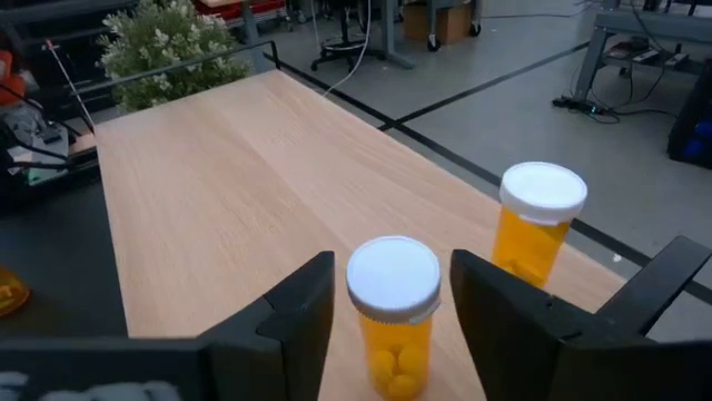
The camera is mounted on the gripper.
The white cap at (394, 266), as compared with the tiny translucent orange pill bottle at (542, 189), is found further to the left in the image.
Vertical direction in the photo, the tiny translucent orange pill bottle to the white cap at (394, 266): down.
